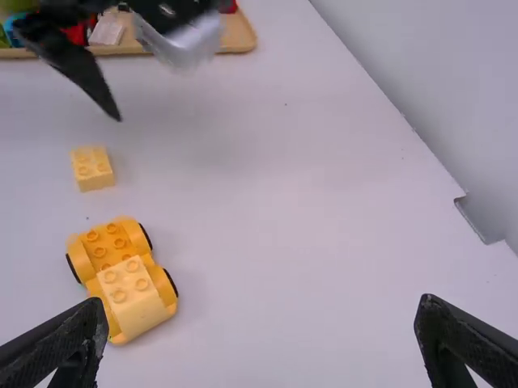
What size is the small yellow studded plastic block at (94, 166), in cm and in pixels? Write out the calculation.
Physical size ≈ 3.4 cm
Edge pixels: (74, 172), (111, 162)
Size in pixels = √((111 - 74)² + (172 - 162)²) = 38 px
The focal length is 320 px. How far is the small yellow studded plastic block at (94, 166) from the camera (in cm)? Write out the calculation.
Depth = focal length × physical size / size in pixels = 320 × 3.4 / 38 = 28.6 cm
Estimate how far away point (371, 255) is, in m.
0.326
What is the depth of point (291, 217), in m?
0.334
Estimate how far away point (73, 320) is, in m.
0.079
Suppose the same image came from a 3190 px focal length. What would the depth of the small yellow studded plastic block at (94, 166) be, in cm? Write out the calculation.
Depth = focal length × physical size / size in pixels = 3190 × 3.4 / 38 = 285.4 cm
